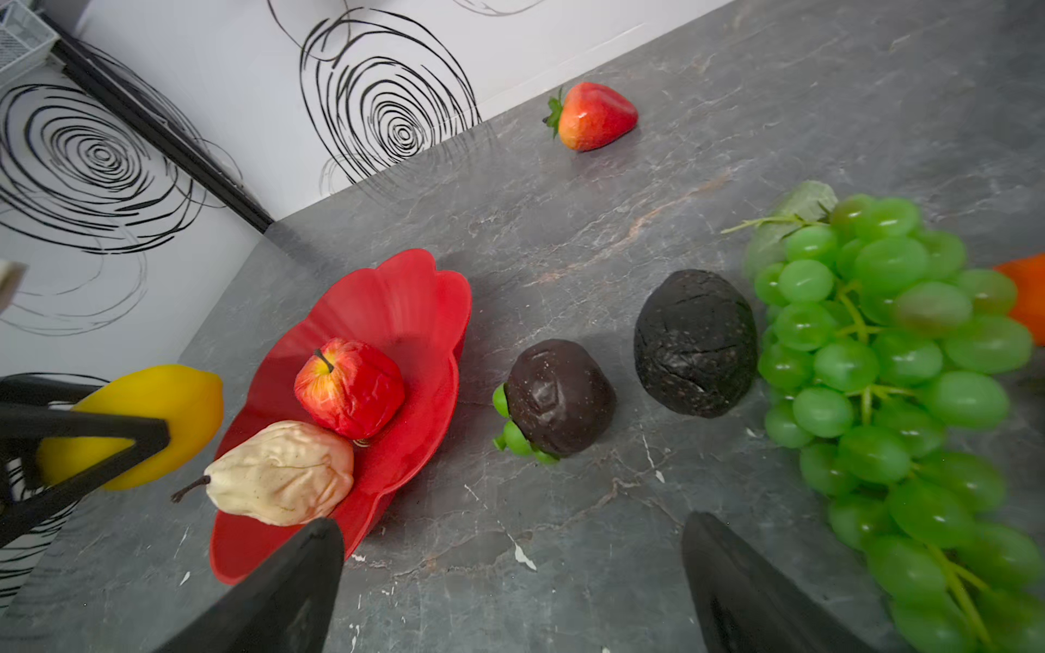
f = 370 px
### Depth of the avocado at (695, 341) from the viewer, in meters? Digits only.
0.165

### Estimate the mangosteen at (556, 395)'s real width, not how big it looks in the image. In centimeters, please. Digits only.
5.9

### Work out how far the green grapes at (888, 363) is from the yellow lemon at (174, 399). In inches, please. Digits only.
14.4

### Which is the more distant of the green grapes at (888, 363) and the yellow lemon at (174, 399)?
yellow lemon

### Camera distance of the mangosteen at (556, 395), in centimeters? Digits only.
18.2

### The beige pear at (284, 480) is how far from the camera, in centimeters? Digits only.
23.8

